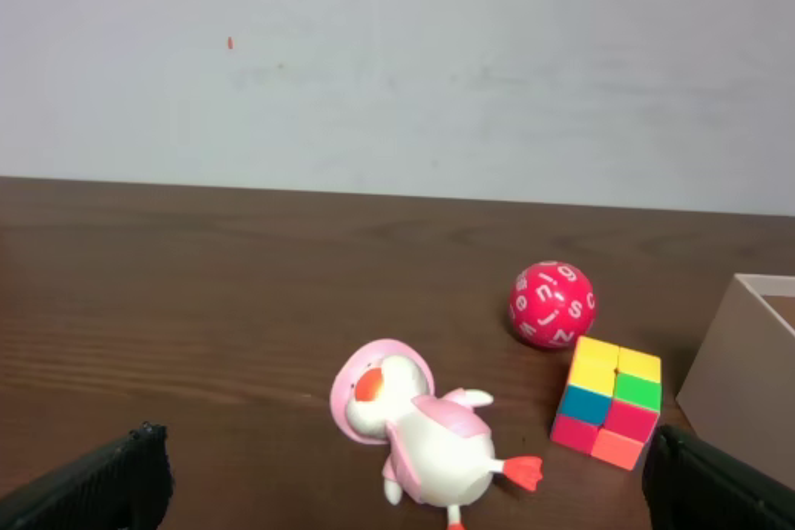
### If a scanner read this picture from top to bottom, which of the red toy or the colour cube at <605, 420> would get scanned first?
the red toy

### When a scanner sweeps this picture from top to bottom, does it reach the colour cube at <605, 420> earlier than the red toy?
no

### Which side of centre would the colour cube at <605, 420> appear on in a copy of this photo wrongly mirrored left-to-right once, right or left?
left

